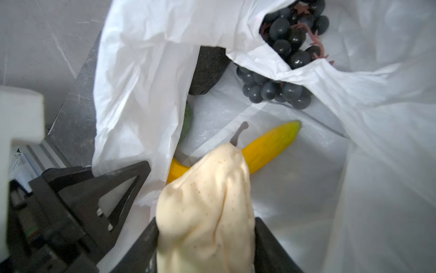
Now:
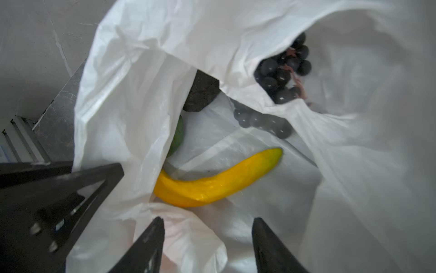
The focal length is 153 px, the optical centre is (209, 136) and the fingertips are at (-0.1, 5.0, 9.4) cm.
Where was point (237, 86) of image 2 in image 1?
[244, 50]
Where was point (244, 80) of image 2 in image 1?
[250, 42]
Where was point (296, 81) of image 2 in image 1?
[313, 39]
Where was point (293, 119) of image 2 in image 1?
[314, 84]
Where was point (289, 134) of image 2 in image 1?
[308, 104]
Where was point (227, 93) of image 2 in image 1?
[235, 60]
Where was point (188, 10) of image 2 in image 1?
out of view
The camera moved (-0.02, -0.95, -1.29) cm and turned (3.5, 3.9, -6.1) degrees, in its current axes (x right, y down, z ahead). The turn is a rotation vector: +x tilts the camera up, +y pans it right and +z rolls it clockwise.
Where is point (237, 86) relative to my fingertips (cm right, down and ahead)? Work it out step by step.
Match in image 1: (244, 50)
Lens distortion: small
Corrected for the turn = (244, 50) rotated by (-3.5, -3.9, 6.1) degrees = (240, 66)
Parallax in y = 66 - 86 = -20 px
Pixels from centre = 66 - 136 = -70 px
Depth = (focal length × move down - pixels from centre × move ahead) / parallax = (153 × (-0.95) - (-70) × (-1.29)) / (-20) = (-145.35 - 90.3) / (-20) = -235.65 / (-20) = 11.8 cm
Right of the camera ≈ 2.2 cm
Down from the camera ≈ -3.6 cm
From the fingertips = (right, down, depth) - fingertips = (2.2, -3.6, 11.8) - (-0.1, 5.0, 9.4) = (2.3, -8.6, 2.4) cm
Between the fingers? no
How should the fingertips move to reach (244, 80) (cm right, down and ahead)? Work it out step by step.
Match in image 1: (250, 42)
Lens distortion: small
Corrected for the turn = (250, 42) rotated by (-3.5, -3.9, 6.1) degrees = (247, 60)
Parallax in y = 60 - 80 = -20 px
Pixels from centre = 60 - 136 = -76 px
Depth = (focal length × move down - pixels from centre × move ahead) / parallax = (153 × (-0.95) - (-76) × (-1.29)) / (-20) = (-145.35 - 98.04) / (-20) = -243.39 / (-20) = 12.2 cm
Right of the camera ≈ 2.8 cm
Down from the camera ≈ -4.1 cm
From the fingertips = (right, down, depth) - fingertips = (2.8, -4.1, 12.2) - (-0.1, 5.0, 9.4) = (2.9, -9.1, 2.8) cm
Between the fingers? no
